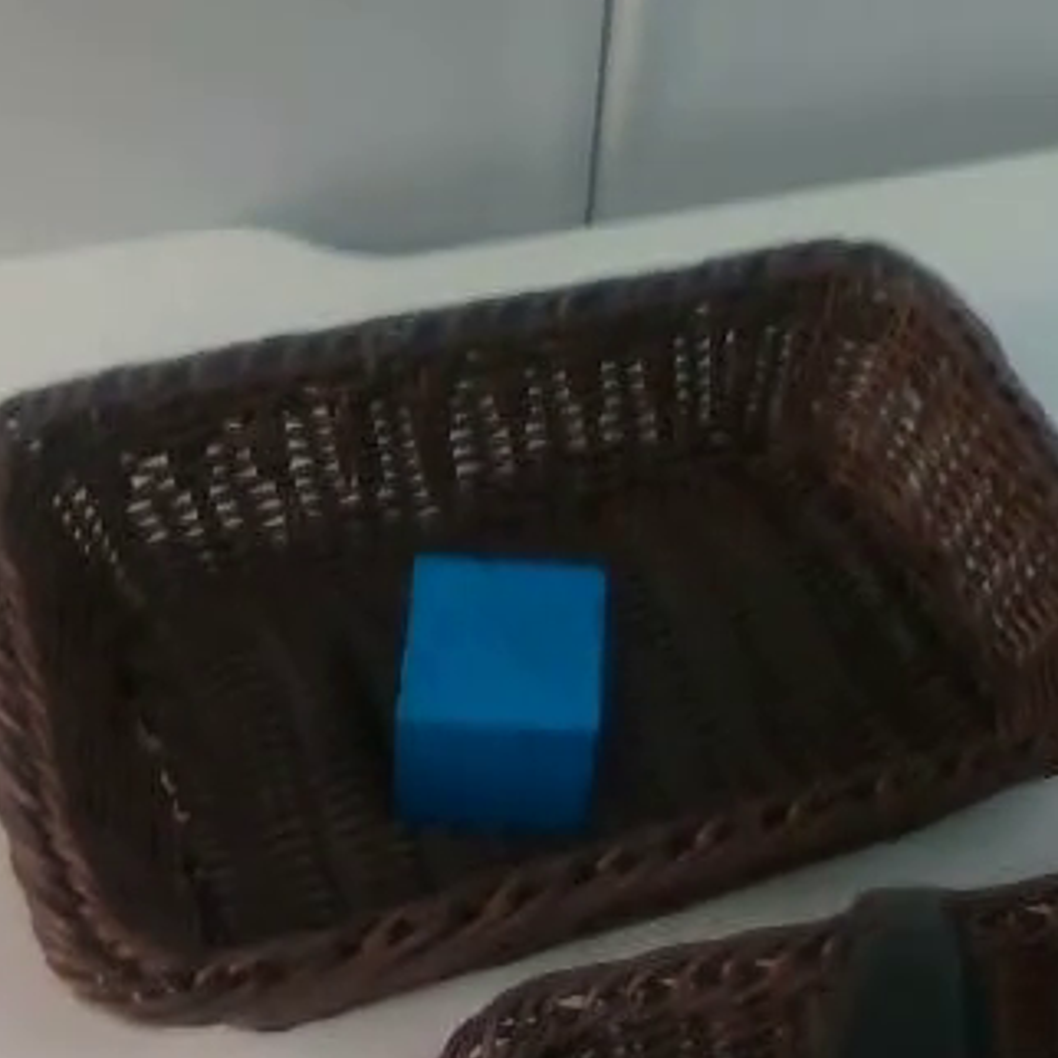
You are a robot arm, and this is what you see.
Hey, how wide's the blue cube? Round it.

5 centimeters

From the camera, how far is the blue cube? Round it.

49 centimeters

